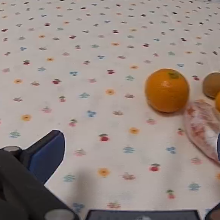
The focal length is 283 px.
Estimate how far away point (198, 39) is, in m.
0.377
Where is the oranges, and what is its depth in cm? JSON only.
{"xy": [168, 90], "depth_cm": 23.5}
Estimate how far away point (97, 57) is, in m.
0.304
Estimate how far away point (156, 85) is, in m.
0.238
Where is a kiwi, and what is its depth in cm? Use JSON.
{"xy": [215, 83], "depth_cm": 26.7}
